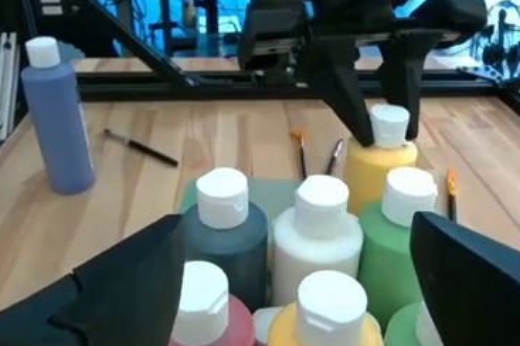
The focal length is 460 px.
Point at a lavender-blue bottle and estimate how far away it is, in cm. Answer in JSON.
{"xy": [48, 75], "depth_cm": 43.2}
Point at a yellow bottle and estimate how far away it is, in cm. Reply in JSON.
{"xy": [326, 345], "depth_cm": 17.6}
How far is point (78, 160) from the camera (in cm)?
48.8
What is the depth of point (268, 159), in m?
0.569
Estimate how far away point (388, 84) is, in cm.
35.4
